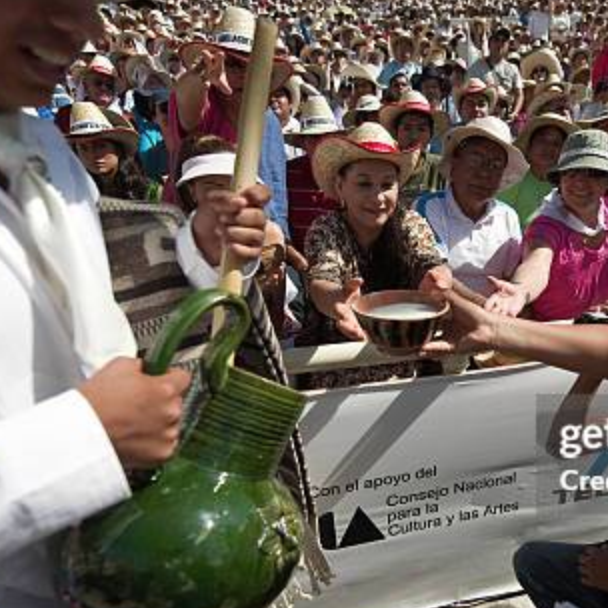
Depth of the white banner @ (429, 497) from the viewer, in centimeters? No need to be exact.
About 214 cm.

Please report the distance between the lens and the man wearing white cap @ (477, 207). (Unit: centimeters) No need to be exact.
About 289 cm.

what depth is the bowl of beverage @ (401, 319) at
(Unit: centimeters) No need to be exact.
About 158 cm.

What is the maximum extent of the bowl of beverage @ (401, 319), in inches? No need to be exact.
About 6 in.

